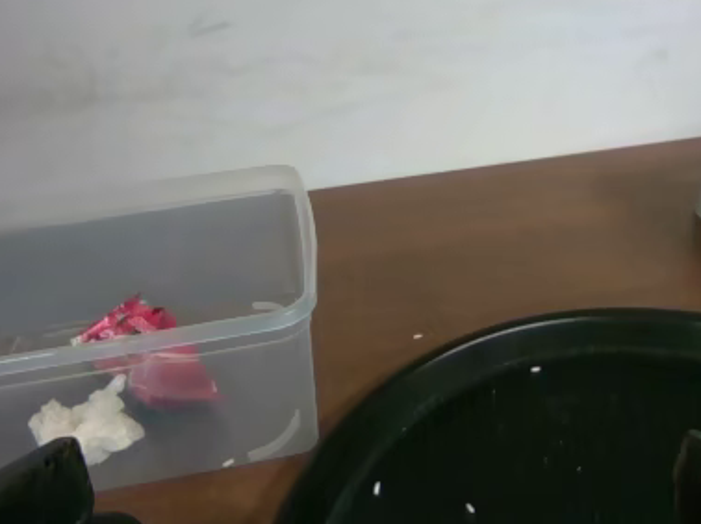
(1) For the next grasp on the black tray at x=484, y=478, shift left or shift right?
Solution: right
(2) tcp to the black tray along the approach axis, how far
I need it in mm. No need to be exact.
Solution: 145 millimetres
